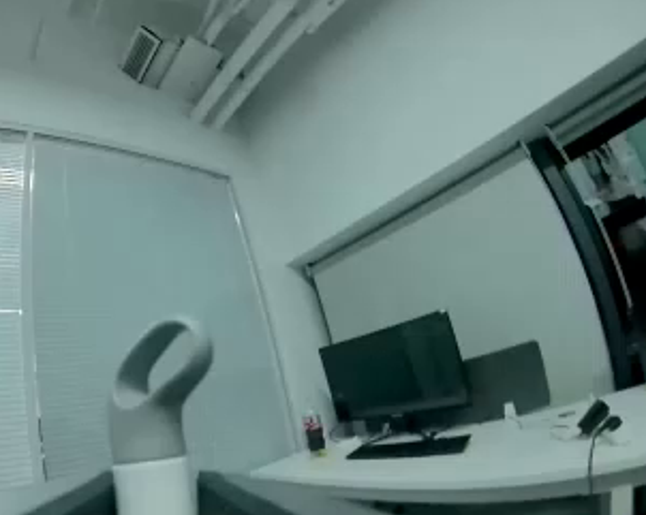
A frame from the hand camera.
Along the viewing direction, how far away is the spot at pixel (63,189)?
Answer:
1.03 m.
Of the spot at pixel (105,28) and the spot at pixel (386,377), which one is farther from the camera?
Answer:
The spot at pixel (105,28).
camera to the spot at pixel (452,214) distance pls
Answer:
1.62 m.
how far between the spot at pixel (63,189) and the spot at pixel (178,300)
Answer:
0.69 m.
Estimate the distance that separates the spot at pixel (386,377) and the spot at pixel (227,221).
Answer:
1.11 m.
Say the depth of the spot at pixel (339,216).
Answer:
1.80 m.
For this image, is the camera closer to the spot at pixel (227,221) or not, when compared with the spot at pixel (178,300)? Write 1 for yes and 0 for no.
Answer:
0
